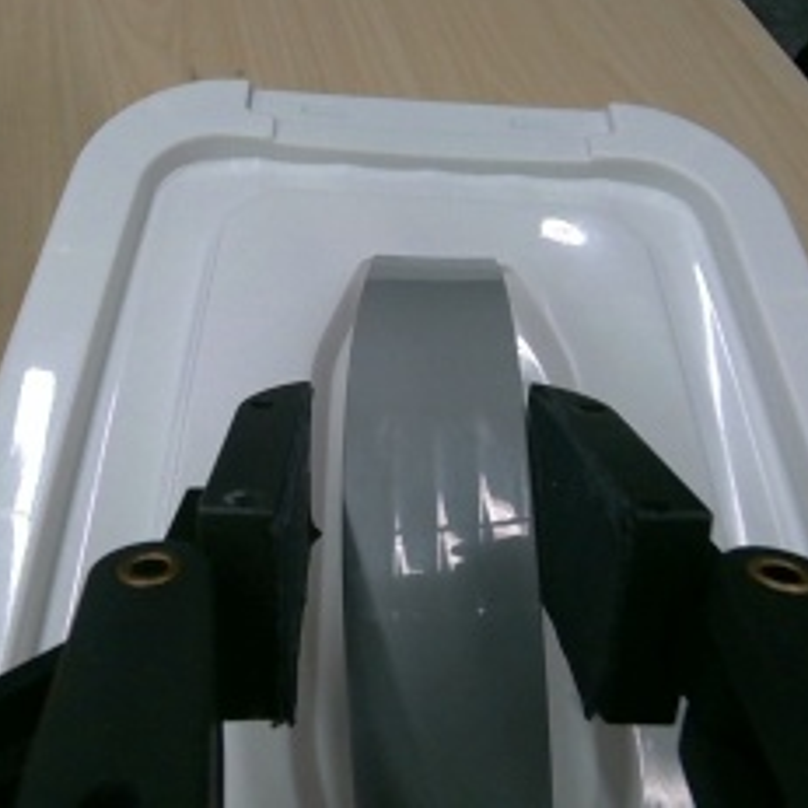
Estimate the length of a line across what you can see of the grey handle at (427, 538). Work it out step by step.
Real size ≈ 2.1 cm
Edges: (349, 543), (531, 532)
Size in the image = sqrt((531 - 349)^2 + (543 - 532)^2) = 182 px
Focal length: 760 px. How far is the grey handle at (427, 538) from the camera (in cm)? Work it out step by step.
Distance = focal length * real size / size in the image = 760 * 2.1 / 182 = 8.8 cm
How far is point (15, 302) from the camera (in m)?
0.318
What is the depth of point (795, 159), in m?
0.394
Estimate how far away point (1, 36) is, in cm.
40.9
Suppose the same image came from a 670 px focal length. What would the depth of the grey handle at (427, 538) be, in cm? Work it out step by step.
Distance = focal length * real size / size in the image = 670 * 2.1 / 182 = 7.7 cm
